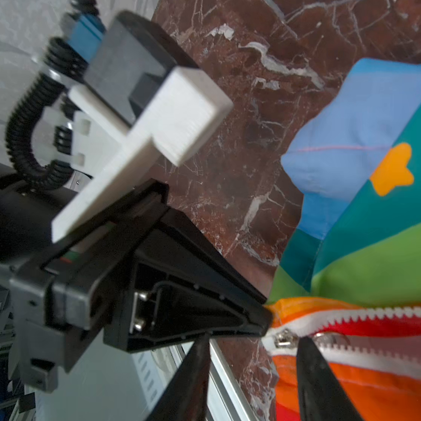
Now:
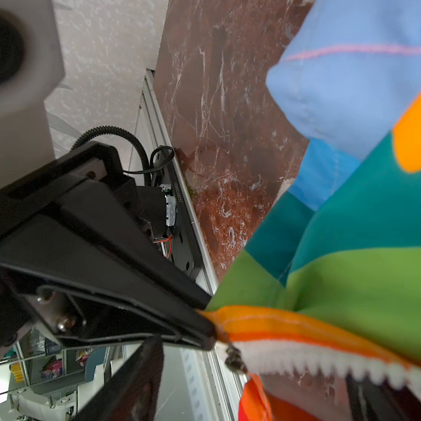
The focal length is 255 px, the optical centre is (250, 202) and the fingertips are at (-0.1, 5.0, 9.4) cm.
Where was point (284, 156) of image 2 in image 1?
[253, 181]
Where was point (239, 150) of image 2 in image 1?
[213, 180]
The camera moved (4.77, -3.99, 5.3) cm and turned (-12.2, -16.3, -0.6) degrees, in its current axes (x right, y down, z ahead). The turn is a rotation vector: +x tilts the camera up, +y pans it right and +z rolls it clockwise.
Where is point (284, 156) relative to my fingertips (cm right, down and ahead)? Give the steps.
Same point in image 1: (253, 181)
Lens distortion: small
With the camera's turn undone = (253, 181) rotated by (12.2, 16.3, 0.6) degrees = (330, 122)
Disparity in x = 330 - 284 = 46 px
Pixels from centre = 330 - 250 = 80 px
Depth = (focal length * move right - pixels from centre * move ahead) / disparity = (255 * 4.77 - 80 * 5.3) / 46 = (1216.35 - 424) / 46 = 792.35 / 46 = 17.2 cm
Right of the camera ≈ 2.3 cm
Down from the camera ≈ -2.9 cm
Offset = (right, down, depth) - fingertips = (2.3, -2.9, 17.2) - (-0.1, 5.0, 9.4) = (2.4, -7.9, 7.8) cm
Between the fingers? no
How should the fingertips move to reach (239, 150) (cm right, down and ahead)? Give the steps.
Same point in image 1: (213, 180)
Lens distortion: small
With the camera's turn undone = (213, 180) rotated by (12.2, 16.3, 0.6) degrees = (287, 123)
Disparity in x = 287 - 239 = 48 px
Pixels from centre = 287 - 250 = 37 px
Depth = (focal length * move right - pixels from centre * move ahead) / disparity = (255 * 4.77 - 37 * 5.3) / 48 = (1216.35 - 196.1) / 48 = 1020.25 / 48 = 21.3 cm
Right of the camera ≈ -0.9 cm
Down from the camera ≈ -4.0 cm
Offset = (right, down, depth) - fingertips = (-0.9, -4.0, 21.3) - (-0.1, 5.0, 9.4) = (-0.8, -9.0, 11.9) cm
Between the fingers? no
